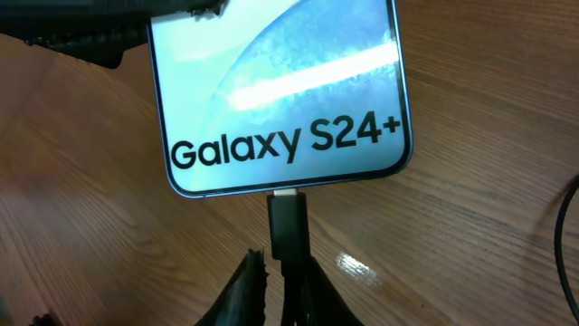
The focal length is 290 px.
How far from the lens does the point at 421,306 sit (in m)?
0.290

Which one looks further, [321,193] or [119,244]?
[119,244]

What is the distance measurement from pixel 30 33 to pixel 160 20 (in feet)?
0.172

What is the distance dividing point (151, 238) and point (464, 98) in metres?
0.448

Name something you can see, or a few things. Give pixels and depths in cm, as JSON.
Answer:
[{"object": "charger", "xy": [289, 225], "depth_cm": 8.9}]

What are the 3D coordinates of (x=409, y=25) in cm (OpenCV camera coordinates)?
(15.6, -17.3, 37.0)

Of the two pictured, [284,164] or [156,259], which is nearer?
[284,164]

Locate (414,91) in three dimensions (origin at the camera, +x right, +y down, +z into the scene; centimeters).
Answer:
(15.2, -8.3, 34.7)

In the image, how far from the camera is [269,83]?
0.283 feet

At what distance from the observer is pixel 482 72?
326 mm

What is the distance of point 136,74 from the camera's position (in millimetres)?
531

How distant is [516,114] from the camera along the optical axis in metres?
0.304

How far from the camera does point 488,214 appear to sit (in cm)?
29.0

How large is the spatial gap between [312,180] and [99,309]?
1.605 ft

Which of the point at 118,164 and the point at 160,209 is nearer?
the point at 160,209

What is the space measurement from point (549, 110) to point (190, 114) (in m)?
0.361

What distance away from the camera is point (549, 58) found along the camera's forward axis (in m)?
0.306

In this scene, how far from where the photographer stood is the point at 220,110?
3.48 inches
